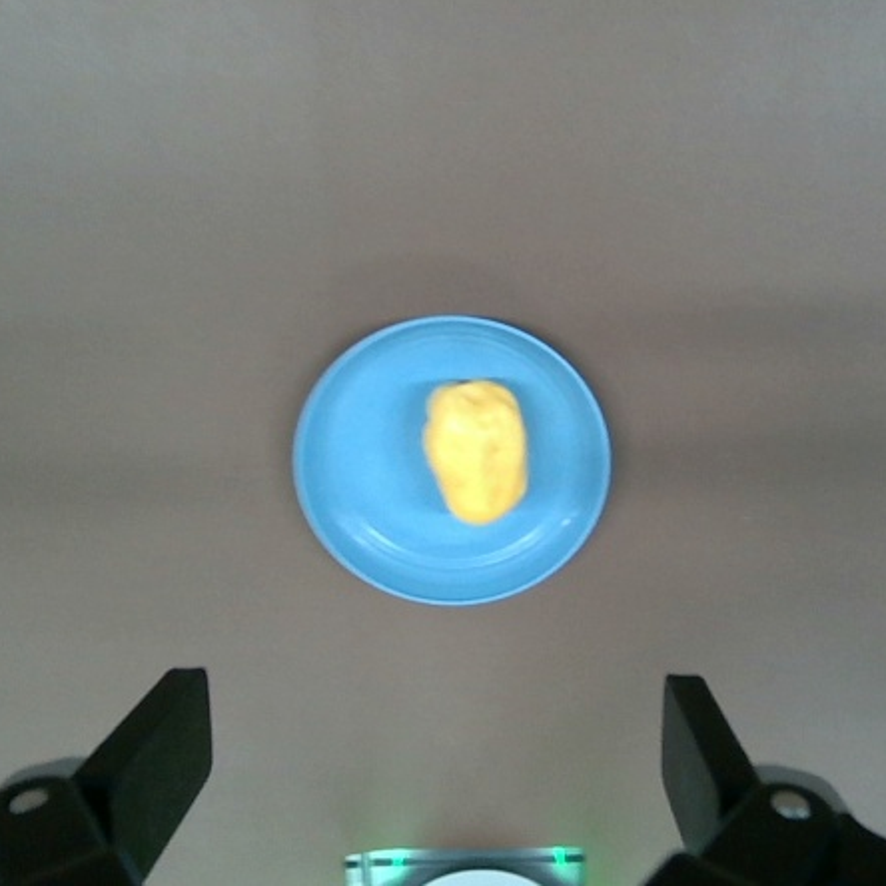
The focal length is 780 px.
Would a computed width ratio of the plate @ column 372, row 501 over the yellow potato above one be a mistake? no
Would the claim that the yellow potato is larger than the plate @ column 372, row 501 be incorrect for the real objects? yes
